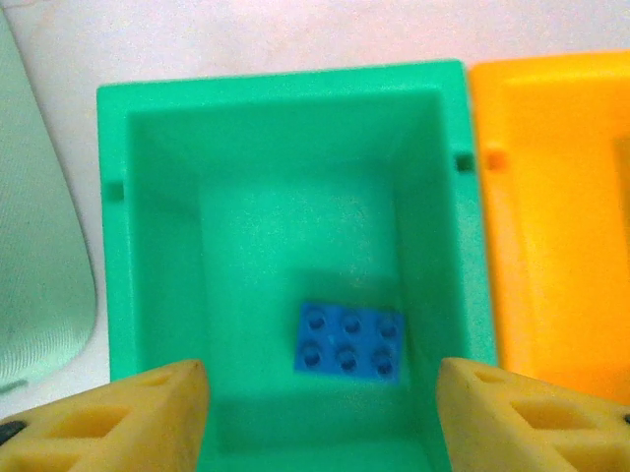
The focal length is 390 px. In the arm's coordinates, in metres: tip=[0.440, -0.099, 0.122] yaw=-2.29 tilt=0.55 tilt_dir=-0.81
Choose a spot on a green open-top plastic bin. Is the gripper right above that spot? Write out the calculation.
Green open-top plastic bin: pixel (261, 196)
Spot straight below the gripper: (312, 331)
Error right in the picture ≈ -0.024 m
Error up in the picture ≈ 0.065 m
Picture right, in the arm's axes = (cos(yaw), sin(yaw)) = (cos(-2.29), sin(-2.29)) = (-0.659, -0.752)
Picture up, in the arm's axes = (-sin(yaw), cos(yaw)) = (0.752, -0.659)
Move = error right × picture right + error up × picture up = -0.024 × (-0.659, -0.752) + 0.065 × (0.752, -0.659) = (0.065, -0.025) m
New position = tip + move = (0.440, -0.099) + (0.065, -0.025) = (0.505, -0.124) m
Length of the move = √(0.065² + (-0.025)²) = 0.070 m
Lined up (within 0.02 m)? 0.070 ≥ 0.02, so no
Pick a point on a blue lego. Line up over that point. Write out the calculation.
Blue lego: pixel (355, 343)
Spot straight below the gripper: (312, 331)
Error right in the picture ≈ 0.019 m
Error up in the picture ≈ -0.006 m
Picture right, in the arm's axes = (cos(yaw), sin(yaw)) = (cos(-2.29), sin(-2.29)) = (-0.659, -0.752)
Picture up, in the arm's axes = (-sin(yaw), cos(yaw)) = (0.752, -0.659)
Move = error right × picture right + error up × picture up = 0.019 × (-0.659, -0.752) + (-0.006) × (0.752, -0.659) = (-0.017, -0.010) m
New position = tip + move = (0.440, -0.099) + (-0.017, -0.010) = (0.423, -0.109) m
Length of the move = √((-0.017)² + (-0.010)²) = 0.01972 m
Already lined up (within 0.02 m)? 0.01972 < 0.02, so yes
